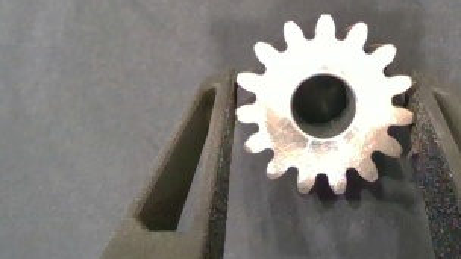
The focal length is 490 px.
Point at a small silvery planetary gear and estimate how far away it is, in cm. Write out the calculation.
Location: (311, 134)
Endpoints: (325, 15), (325, 173)
Apparent span = 173 - 15 = 158 px
Real span ≈ 4.0 cm
Distance = focal length × real span / apparent span = 490 × 4.0 / 158 = 12.4 cm
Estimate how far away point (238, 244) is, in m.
0.15
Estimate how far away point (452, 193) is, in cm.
9.0
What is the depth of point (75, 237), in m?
0.16
